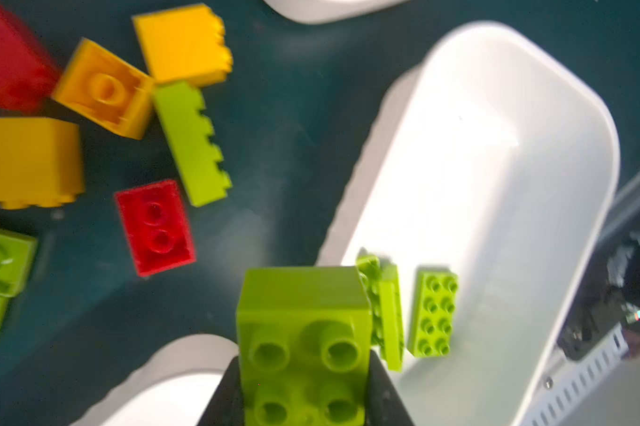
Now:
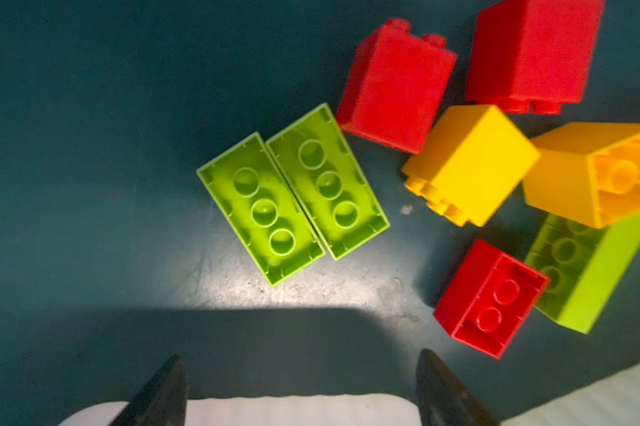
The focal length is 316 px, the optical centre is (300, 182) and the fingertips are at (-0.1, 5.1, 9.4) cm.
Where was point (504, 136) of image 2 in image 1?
[9, 128]
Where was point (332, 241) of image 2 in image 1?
[7, 283]
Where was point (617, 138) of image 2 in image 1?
[71, 70]
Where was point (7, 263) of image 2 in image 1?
out of view
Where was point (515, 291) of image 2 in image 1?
[160, 208]
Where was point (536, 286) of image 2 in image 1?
[170, 192]
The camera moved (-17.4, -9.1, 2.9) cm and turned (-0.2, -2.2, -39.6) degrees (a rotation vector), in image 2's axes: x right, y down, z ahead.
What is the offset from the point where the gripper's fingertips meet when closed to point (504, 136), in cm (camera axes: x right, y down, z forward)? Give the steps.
Match in image 1: (9, 128)
Lens distortion: small
Corrected for the turn = (9, 128) rotated by (0.2, 2.2, 39.6) degrees = (127, -36)
Parallax in x = 127 - 504 = -377 px
Pixels from centre = 127 - 300 = -173 px
Depth = (focal length × move right - pixels from centre × move ahead) / parallax = (316 × (-17.4) - (-173) × 2.9) / (-377) = (-5498.4 - (-501.7)) / (-377) = -4996.7 / (-377) = 13.3 cm
Right of the camera = (x - centre x) × depth / focal length = (504 - 300) × 13.3 / 316 = 8.6 cm
Down from the camera = (y - centre y) × depth / focal length = (136 - 182) × 13.3 / 316 = -1.9 cm
From the fingertips = (right, down, depth) - fingertips = (8.6, -1.9, 13.3) - (-0.1, 5.1, 9.4) = (8.7, -7.0, 3.9) cm
Is that point where the fingertips would close? no
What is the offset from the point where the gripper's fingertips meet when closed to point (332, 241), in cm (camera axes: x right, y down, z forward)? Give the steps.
Match in image 1: (7, 283)
Lens distortion: small
Corrected for the turn = (7, 283) rotated by (0.2, 2.2, 39.6) degrees = (31, 80)
Parallax in x = 31 - 332 = -301 px
Pixels from centre = 31 - 300 = -269 px
Depth = (focal length × move right - pixels from centre × move ahead) / parallax = (316 × (-17.4) - (-269) × 2.9) / (-301) = (-5498.4 - (-780.1)) / (-301) = -4718.3 / (-301) = 15.7 cm
Right of the camera = (x - centre x) × depth / focal length = (332 - 300) × 15.7 / 316 = 1.6 cm
Down from the camera = (y - centre y) × depth / focal length = (241 - 182) × 15.7 / 316 = 2.9 cm
From the fingertips = (right, down, depth) - fingertips = (1.6, 2.9, 15.7) - (-0.1, 5.1, 9.4) = (1.7, -2.2, 6.3) cm
Is that point where the fingertips would close? no
